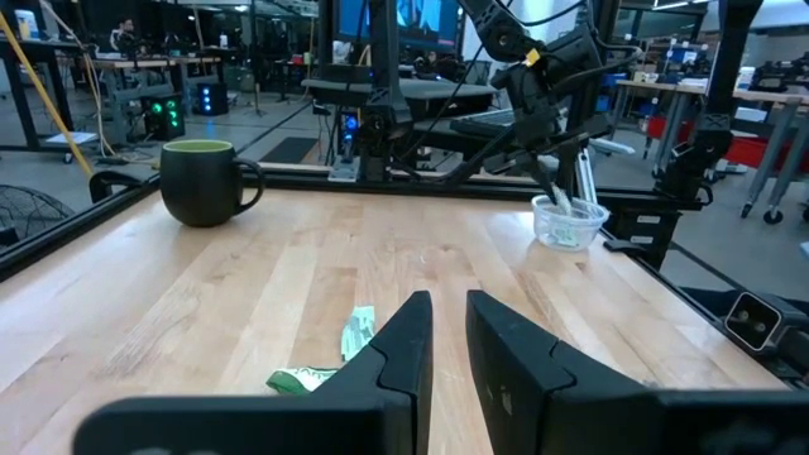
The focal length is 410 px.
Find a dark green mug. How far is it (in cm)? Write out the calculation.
Position in the image: (200, 164)
Endpoints: (211, 140), (211, 225)
Apparent size = 225 − 140 = 85 px
Physical size ≈ 11.7 cm
Distance from the camera = focal length × physical size ÷ apparent size = 410 × 11.7 ÷ 85 = 56.4 cm
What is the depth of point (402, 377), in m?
0.062
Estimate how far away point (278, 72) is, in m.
4.633
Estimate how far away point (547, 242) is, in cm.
58.9
